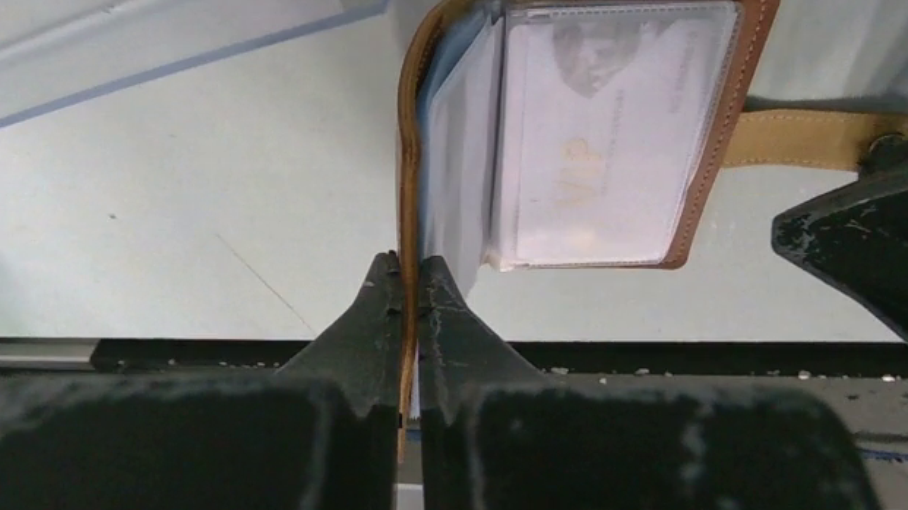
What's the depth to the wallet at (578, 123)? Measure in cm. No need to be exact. Maybe 18 centimeters.
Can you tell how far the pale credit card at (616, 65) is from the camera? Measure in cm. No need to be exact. That's 17 centimeters.
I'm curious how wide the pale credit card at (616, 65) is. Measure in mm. I'd estimate 62 millimeters.
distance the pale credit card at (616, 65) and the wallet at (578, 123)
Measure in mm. Around 20 millimeters.
